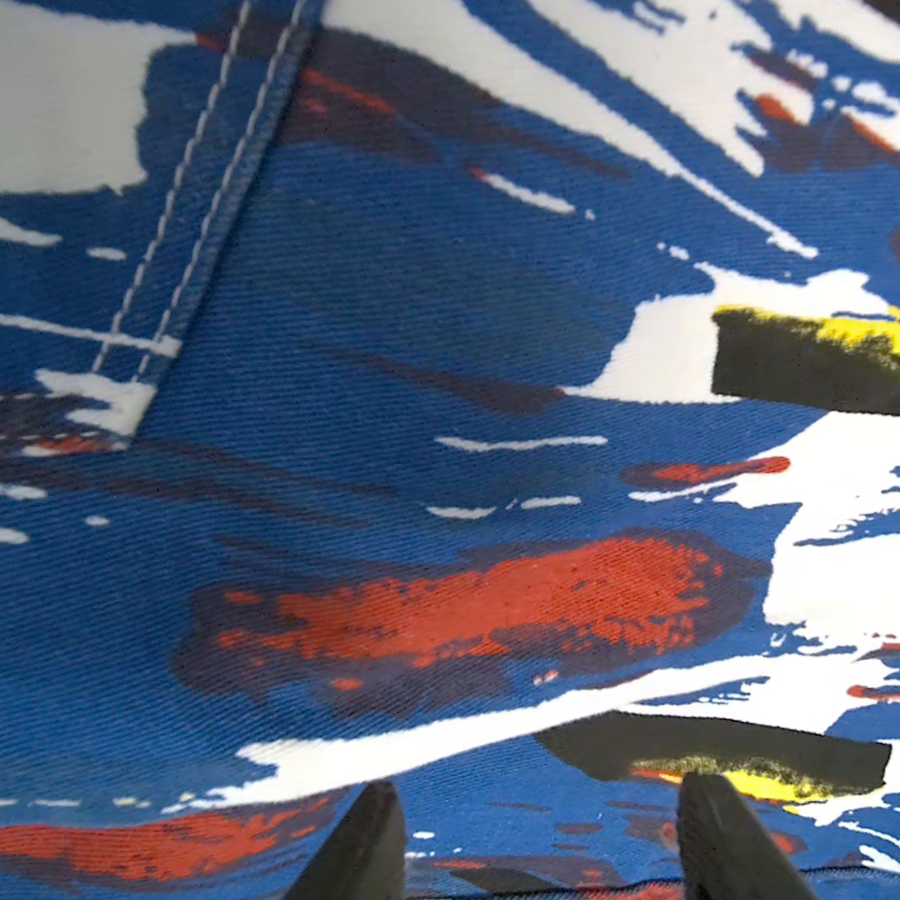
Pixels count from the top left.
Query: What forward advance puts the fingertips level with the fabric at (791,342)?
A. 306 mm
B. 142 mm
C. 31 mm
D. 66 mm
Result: D.
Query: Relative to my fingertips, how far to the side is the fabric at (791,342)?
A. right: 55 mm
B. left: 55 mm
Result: A.
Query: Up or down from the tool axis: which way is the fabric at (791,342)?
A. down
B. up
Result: B.
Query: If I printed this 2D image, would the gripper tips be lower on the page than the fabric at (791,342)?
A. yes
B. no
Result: A.
